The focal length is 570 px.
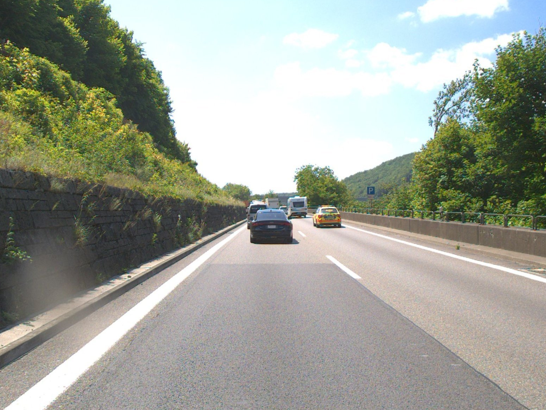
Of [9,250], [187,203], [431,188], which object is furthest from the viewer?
[431,188]

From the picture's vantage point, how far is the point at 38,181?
898 centimetres

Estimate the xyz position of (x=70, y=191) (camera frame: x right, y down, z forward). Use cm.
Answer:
(-371, -23, 1034)

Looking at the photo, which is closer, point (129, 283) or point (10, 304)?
point (10, 304)

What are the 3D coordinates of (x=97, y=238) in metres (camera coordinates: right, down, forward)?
(-3.48, 0.64, 11.20)

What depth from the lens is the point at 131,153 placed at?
2492cm

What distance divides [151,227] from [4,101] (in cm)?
518

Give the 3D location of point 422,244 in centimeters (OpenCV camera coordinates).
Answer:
(614, 154, 2346)

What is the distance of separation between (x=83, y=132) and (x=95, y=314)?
1211cm

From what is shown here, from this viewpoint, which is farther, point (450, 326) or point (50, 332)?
point (450, 326)

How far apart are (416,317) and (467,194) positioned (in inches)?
1299

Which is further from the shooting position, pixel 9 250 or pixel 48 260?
pixel 48 260

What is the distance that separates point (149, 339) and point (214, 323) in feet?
3.60

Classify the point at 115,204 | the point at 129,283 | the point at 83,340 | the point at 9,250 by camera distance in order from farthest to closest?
the point at 115,204
the point at 129,283
the point at 9,250
the point at 83,340

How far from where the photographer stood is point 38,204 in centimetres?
872

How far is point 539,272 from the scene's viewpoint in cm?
1345

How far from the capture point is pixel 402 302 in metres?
9.38

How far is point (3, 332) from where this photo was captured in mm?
6253

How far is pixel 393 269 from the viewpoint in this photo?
14.6 meters

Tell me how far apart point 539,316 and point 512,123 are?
56.0ft

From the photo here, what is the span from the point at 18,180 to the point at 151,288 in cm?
342

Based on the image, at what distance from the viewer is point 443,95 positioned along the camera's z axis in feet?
169

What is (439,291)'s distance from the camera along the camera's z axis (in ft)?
34.5
